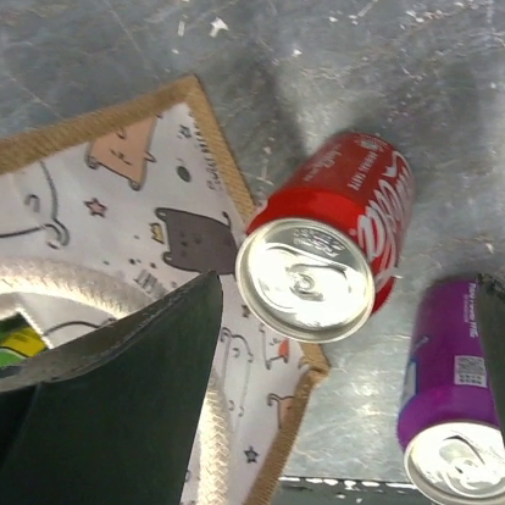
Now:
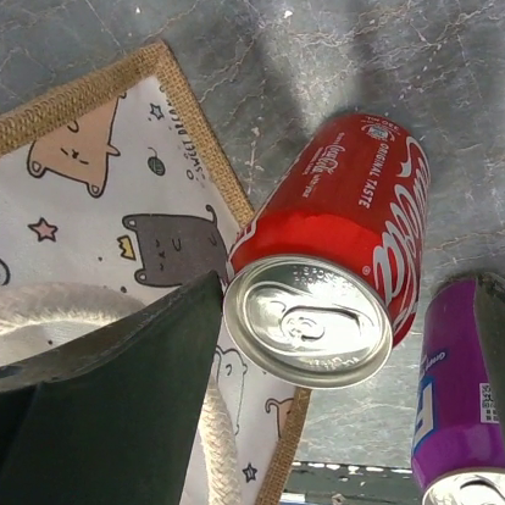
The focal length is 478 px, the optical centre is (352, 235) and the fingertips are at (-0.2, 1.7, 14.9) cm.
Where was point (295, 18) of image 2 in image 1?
[303, 56]
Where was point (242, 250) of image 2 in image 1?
[254, 221]
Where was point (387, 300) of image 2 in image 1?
[369, 257]
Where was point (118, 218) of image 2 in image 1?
[152, 209]
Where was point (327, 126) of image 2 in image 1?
[327, 142]
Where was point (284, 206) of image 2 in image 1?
[290, 187]
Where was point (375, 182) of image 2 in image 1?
[363, 175]
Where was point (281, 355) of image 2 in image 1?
[282, 312]
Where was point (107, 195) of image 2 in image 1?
[144, 190]
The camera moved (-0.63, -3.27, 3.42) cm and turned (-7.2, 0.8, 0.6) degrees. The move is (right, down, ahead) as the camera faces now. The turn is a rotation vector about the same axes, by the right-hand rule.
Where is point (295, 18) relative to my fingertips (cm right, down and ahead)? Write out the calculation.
Match in image 1: (303, 56)
Lens distortion: small
Without the rotation = (303, 56) rotated by (7.2, -0.8, -0.6) degrees = (291, -16)
Disparity in y = -16 − 18 = -34 px
Pixels from centre = -16 − 235 = -251 px
Depth = (focal length × move down − pixels from centre × move ahead) / disparity = (478 × (-3.27) − (-251) × 3.42) / (-34) = (-1563.06 − (-858.42)) / (-34) = -704.64 / (-34) = 20.7 cm
Right of the camera = (x − centre x) × depth / focal length = (295 − 352) × 20.7 / 478 = -2.5 cm
Down from the camera = (y − centre y) × depth / focal length = (18 − 235) × 20.7 / 478 = -9.4 cm
From the fingertips = (right, down, depth) − fingertips = (-2.5, -9.4, 20.7) − (-0.2, 1.7, 14.9) = (-2.3, -11.1, 5.8) cm
Between the fingers? no
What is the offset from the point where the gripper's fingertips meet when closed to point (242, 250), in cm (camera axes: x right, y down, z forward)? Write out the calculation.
Match in image 1: (254, 221)
Lens distortion: small
Without the rotation = (254, 221) rotated by (7.2, -0.8, -0.6) degrees = (245, 161)
Disparity in y = 161 − 250 = -89 px
Pixels from centre = 161 − 235 = -74 px
Depth = (focal length × move down − pixels from centre × move ahead) / disparity = (478 × (-3.27) − (-74) × 3.42) / (-89) = (-1563.06 − (-253.08)) / (-89) = -1309.98 / (-89) = 14.7 cm
Right of the camera = (x − centre x) × depth / focal length = (242 − 352) × 14.7 / 478 = -3.4 cm
Down from the camera = (y − centre y) × depth / focal length = (250 − 235) × 14.7 / 478 = 0.5 cm
From the fingertips = (right, down, depth) − fingertips = (-3.4, 0.5, 14.7) − (-0.2, 1.7, 14.9) = (-3.2, -1.2, -0.2) cm
Between the fingers? maybe
